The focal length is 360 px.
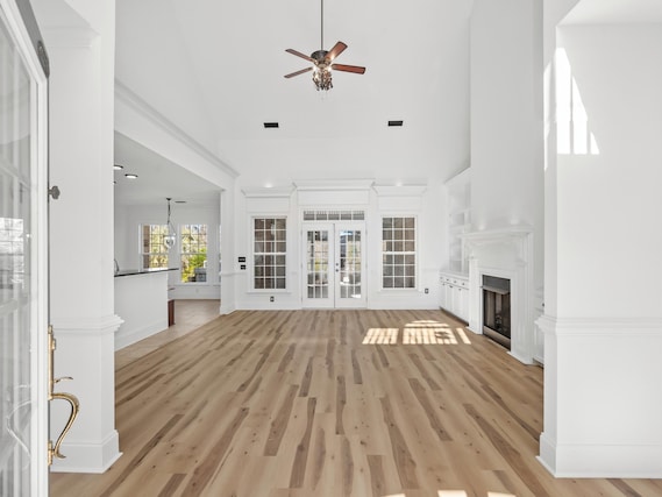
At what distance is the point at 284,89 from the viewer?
7219 millimetres

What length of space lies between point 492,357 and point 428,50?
213 inches

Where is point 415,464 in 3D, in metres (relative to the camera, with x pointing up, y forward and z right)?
(-1.27, 2.10, 0.50)

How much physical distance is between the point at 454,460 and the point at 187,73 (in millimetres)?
7335

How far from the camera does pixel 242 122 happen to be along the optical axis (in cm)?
790

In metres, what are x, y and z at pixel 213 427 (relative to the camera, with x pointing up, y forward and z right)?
(-1.29, 2.58, -0.84)

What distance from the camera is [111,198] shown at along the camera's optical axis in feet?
7.26

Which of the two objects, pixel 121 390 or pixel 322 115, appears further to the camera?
pixel 322 115

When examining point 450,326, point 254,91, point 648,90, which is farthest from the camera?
point 254,91

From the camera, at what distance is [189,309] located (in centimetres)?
849

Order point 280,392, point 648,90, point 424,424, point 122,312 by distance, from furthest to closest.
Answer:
1. point 122,312
2. point 280,392
3. point 424,424
4. point 648,90

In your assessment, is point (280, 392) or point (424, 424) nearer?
point (424, 424)

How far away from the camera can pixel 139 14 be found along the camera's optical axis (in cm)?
527

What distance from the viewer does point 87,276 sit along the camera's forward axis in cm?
211

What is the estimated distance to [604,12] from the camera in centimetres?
194

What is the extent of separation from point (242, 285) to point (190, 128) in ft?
11.1

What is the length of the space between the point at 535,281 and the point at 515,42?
291cm

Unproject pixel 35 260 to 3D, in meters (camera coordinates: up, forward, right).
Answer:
(-0.03, 1.05, -0.86)

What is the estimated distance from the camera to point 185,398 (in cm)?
310

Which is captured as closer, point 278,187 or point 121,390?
point 121,390

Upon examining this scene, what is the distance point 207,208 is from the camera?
10.5m

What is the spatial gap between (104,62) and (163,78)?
4349 mm

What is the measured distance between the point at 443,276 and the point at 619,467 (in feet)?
18.5
